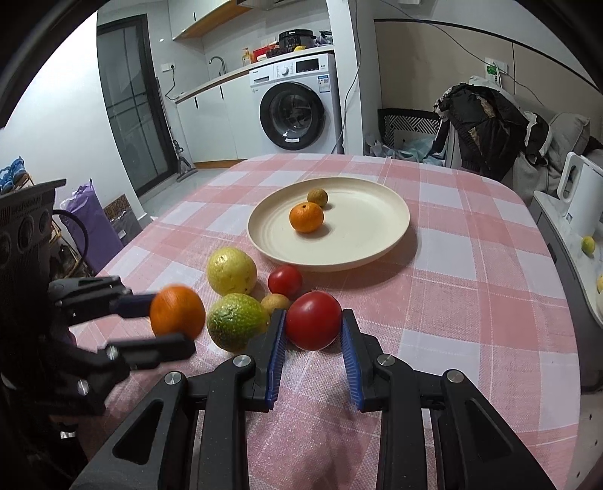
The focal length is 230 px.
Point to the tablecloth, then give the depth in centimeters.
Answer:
(471, 301), 17.8 centimeters

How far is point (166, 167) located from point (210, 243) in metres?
2.36

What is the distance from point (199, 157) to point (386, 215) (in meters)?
2.41

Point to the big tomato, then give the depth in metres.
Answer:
[314,319], 0.106 metres

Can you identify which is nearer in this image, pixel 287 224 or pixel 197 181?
pixel 287 224

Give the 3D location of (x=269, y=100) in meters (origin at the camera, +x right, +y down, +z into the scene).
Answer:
(-0.275, -1.022, 1.189)

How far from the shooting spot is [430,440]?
0.325 feet

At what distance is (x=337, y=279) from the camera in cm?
22.3

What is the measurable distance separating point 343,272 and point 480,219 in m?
0.23

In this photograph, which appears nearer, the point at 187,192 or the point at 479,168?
the point at 479,168

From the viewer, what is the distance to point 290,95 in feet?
3.97

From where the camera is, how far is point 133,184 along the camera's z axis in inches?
66.14

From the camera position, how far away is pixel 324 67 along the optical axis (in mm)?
941

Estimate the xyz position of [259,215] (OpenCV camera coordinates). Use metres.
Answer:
(-0.072, -0.061, 0.298)

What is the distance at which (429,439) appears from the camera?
3.95 inches

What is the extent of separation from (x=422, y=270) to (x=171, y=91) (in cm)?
267.9

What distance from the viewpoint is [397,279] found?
8.38 inches

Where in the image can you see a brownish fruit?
(316, 197)

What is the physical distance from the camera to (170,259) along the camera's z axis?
28.5 centimetres
